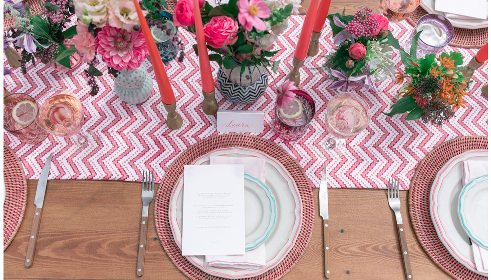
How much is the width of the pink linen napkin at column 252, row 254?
121 millimetres.
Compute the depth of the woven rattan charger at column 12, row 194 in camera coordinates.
806 millimetres.
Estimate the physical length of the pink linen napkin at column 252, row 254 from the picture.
223 millimetres.
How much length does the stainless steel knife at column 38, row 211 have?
242 millimetres.
